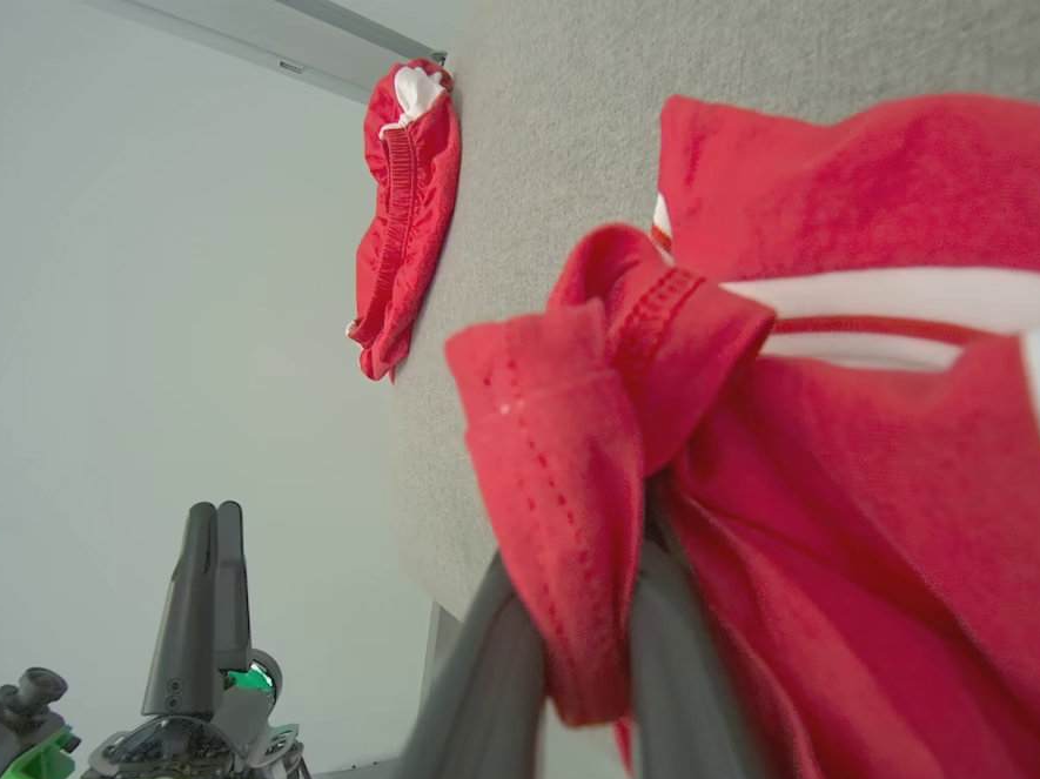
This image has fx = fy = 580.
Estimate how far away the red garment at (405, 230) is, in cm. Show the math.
Real size ≈ 23.4 cm
Edge pixels: (395, 367), (418, 59)
Apparent size = √((418 - 395)² + (367 - 59)²) = 309 px
Distance = focal length · real size / apparent size = 580 · 23.4 / 309 = 43.9 cm
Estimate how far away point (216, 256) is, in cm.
92.4
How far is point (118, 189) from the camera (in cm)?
84.6
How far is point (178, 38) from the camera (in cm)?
85.8
